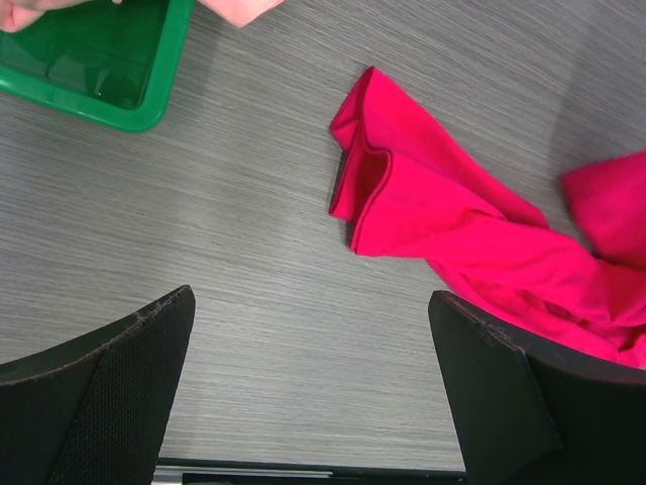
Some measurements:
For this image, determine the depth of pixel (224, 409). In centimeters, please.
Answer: About 31.2 centimeters.
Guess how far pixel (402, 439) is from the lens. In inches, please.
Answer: 14.8 inches from the camera.
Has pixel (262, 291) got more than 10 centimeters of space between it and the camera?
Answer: yes
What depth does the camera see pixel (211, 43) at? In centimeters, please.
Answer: 27.0 centimeters.
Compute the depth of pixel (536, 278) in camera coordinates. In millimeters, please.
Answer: Approximately 359 millimeters.
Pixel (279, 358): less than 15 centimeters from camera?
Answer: no
